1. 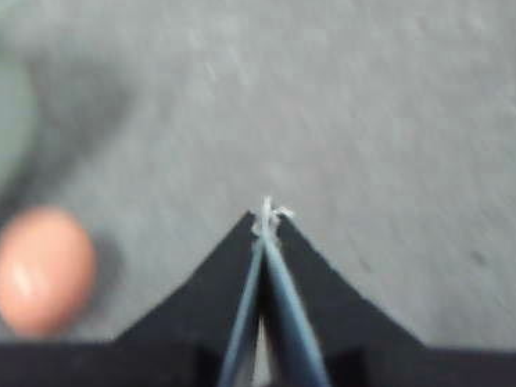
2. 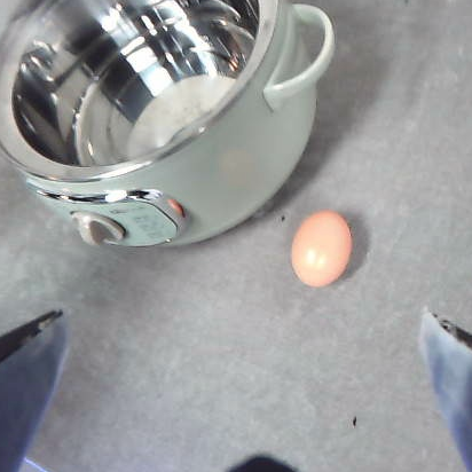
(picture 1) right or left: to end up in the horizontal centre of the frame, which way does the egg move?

right

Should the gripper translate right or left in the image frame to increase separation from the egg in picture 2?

left

